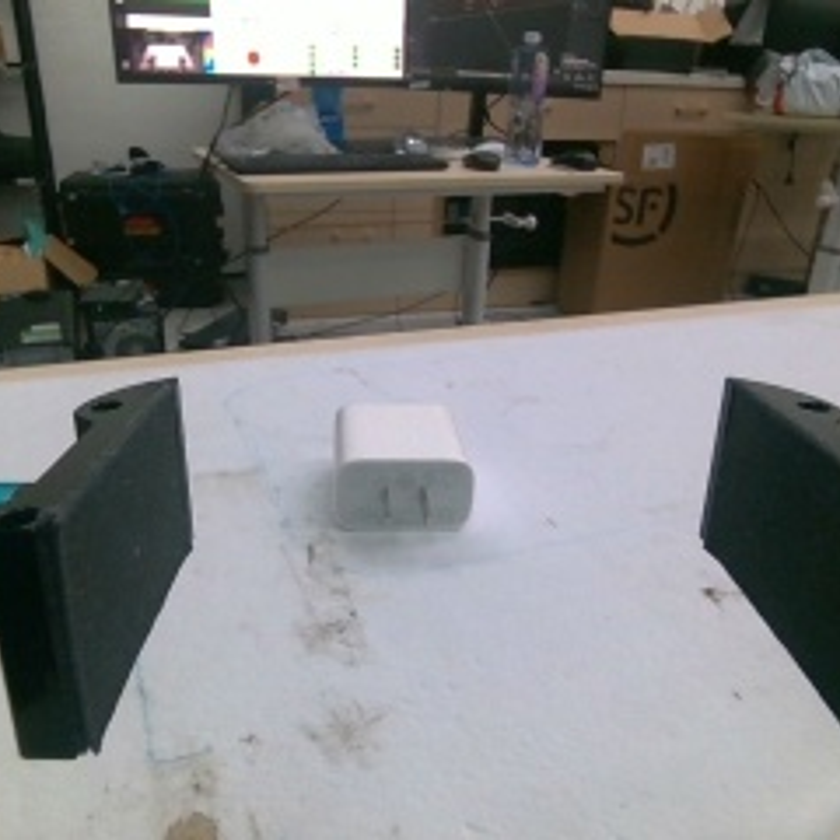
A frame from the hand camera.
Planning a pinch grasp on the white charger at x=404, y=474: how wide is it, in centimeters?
Somewhere near 4.4 centimeters.
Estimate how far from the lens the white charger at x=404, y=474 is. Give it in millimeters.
It's 254 millimeters away.
